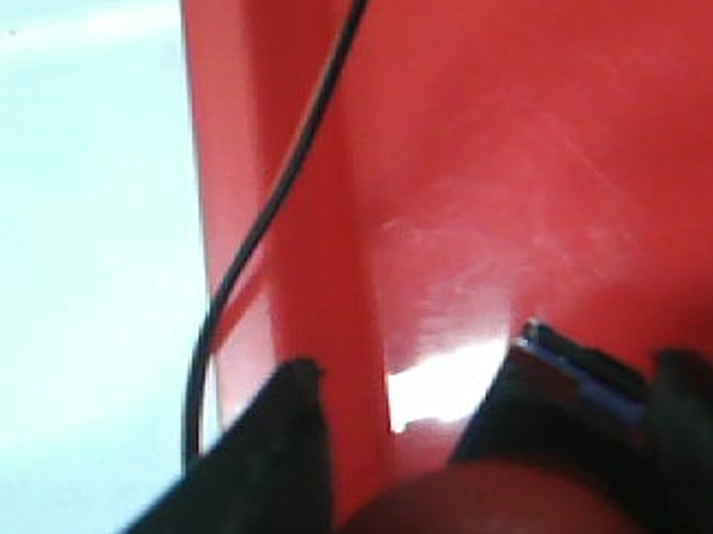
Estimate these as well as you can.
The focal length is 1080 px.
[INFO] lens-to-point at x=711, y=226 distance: 21.7cm
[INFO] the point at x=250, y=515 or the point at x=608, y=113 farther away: the point at x=608, y=113
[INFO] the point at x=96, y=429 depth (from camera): 24.7cm
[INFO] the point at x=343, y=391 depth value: 21.9cm
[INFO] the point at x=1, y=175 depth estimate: 25.6cm
